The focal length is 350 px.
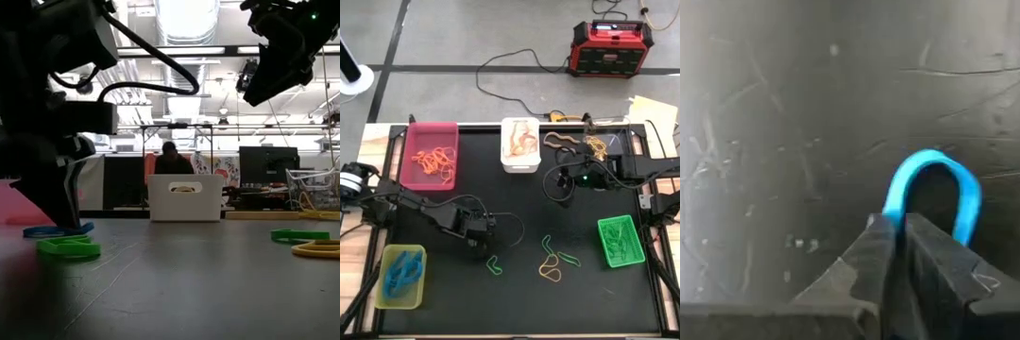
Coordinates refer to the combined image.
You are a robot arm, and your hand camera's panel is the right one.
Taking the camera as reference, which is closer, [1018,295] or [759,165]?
[1018,295]

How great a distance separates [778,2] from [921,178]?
0.068 m

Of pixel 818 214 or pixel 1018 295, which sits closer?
pixel 1018 295

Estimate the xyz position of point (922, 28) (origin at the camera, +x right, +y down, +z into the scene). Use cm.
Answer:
(2.0, -3.9, 9.5)

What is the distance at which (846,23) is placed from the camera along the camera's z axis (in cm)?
10.1

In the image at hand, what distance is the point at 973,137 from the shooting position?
0.306 ft

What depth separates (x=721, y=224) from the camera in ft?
0.381

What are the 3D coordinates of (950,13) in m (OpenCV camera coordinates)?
(0.027, -0.042, 0.093)

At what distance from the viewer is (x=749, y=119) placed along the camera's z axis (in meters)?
0.111

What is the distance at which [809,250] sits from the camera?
0.356ft

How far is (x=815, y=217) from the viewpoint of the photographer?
0.107 m

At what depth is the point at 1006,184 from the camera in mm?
92

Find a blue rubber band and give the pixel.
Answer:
(936,191)

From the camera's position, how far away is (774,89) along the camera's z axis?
108mm

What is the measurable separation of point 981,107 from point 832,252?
60 millimetres

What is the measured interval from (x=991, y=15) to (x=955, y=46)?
1.2cm

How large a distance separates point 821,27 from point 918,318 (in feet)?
0.276

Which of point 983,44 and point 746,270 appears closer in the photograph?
point 983,44
